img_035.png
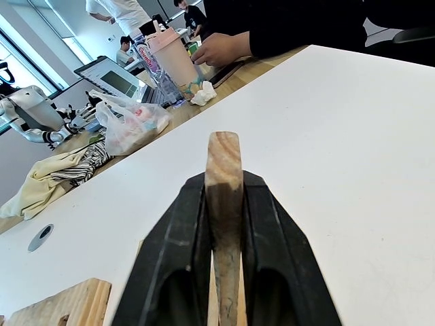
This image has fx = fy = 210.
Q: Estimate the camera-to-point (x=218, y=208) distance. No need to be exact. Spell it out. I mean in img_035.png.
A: seven centimetres
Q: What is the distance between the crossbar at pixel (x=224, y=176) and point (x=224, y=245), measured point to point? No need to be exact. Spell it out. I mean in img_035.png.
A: three centimetres
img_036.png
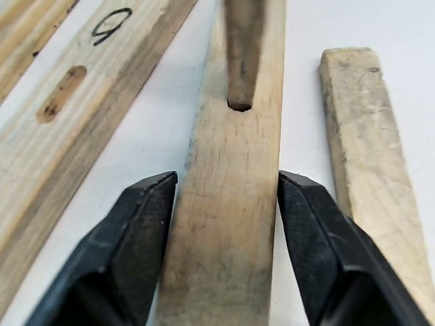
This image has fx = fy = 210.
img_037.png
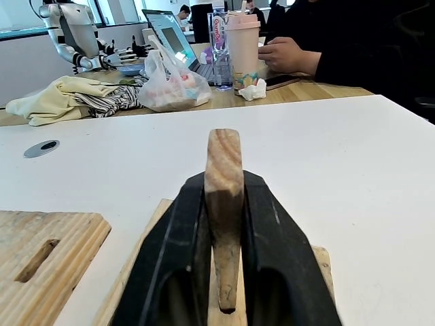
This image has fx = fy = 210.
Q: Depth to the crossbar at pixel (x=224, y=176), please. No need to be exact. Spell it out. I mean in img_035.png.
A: seven centimetres
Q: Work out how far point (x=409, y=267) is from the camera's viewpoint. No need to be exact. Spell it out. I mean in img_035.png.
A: thirteen centimetres
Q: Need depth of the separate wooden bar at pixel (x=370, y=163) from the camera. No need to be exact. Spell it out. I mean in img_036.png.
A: nine centimetres
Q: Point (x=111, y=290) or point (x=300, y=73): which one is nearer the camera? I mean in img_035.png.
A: point (x=111, y=290)
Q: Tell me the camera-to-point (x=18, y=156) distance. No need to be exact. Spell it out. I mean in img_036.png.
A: eleven centimetres
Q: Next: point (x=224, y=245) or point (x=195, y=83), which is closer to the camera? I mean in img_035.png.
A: point (x=224, y=245)
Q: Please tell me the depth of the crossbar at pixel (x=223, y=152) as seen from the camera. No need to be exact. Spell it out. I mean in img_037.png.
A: eight centimetres
